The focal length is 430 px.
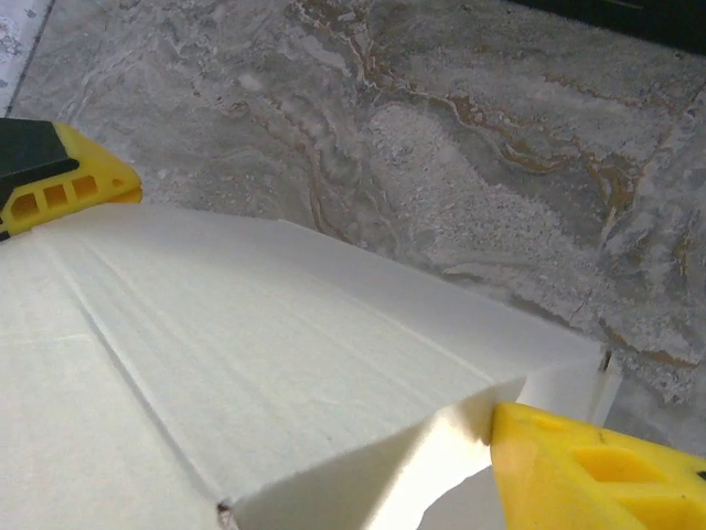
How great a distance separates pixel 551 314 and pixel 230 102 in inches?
12.16

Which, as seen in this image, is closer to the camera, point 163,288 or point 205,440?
point 205,440

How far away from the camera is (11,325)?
0.338 ft

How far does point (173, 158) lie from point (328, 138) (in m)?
0.164

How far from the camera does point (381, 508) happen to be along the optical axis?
81 millimetres

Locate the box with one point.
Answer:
[276, 331]

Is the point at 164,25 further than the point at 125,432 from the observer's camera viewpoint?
Yes

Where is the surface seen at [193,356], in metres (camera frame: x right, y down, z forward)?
(-0.035, 0.020, 0.093)

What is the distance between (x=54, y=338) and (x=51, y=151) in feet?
0.378

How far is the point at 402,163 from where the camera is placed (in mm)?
277

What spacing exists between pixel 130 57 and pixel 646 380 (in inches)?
21.63

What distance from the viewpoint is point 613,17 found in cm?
22.8

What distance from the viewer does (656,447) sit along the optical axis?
0.070 metres

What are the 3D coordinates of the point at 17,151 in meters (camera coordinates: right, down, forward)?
(-0.135, -0.045, 0.170)

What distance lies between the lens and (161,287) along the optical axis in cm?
12.3

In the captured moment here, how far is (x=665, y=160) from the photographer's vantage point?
0.209 meters

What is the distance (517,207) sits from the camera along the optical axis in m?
0.235

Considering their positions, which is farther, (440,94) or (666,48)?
(440,94)
